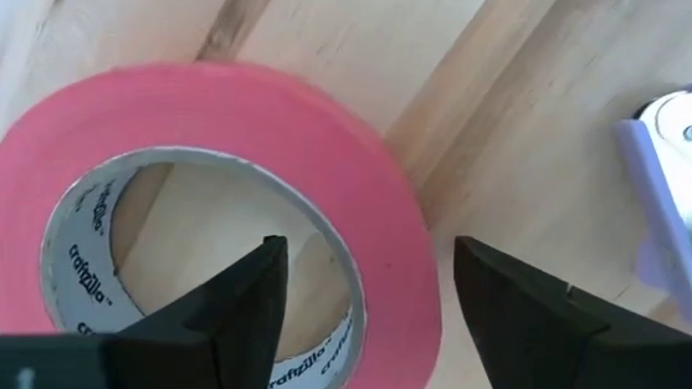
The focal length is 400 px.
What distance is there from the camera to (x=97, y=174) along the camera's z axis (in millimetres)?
91

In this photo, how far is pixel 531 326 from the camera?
0.238 ft

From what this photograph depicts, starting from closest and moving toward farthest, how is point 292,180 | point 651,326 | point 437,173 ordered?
point 651,326
point 292,180
point 437,173

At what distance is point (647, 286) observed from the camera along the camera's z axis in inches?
4.52

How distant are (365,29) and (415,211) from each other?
0.156 feet

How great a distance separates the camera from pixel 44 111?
0.08m

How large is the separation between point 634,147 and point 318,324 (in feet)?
0.32

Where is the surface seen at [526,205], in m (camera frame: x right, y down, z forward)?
(0.049, 0.003, 0.110)

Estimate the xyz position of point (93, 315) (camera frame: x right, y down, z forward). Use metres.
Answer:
(-0.072, 0.034, 0.112)

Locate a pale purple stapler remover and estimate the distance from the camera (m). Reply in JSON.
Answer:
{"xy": [682, 184], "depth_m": 0.091}

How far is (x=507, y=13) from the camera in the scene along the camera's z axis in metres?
0.10

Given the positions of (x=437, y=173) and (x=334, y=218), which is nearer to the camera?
(x=334, y=218)

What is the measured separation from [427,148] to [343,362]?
0.193 feet

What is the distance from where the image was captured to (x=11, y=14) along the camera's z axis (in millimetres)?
103

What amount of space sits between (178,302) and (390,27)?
0.08m

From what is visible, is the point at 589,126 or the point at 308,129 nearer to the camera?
the point at 308,129

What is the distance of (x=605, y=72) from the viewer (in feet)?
0.33

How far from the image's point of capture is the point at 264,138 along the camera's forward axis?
0.08 metres

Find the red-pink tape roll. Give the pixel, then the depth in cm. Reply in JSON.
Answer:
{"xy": [196, 122], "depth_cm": 8.3}
